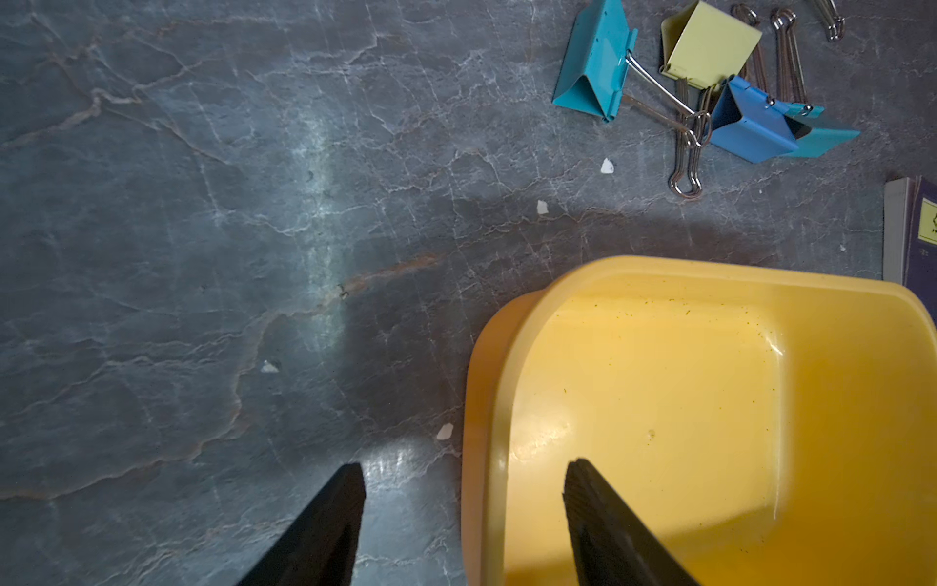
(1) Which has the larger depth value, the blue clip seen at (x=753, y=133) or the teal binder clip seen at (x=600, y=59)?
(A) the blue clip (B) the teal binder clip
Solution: A
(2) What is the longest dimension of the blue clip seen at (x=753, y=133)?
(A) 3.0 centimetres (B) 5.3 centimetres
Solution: B
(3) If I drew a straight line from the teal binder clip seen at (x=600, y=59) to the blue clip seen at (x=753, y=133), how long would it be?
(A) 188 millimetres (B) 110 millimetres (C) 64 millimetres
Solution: B
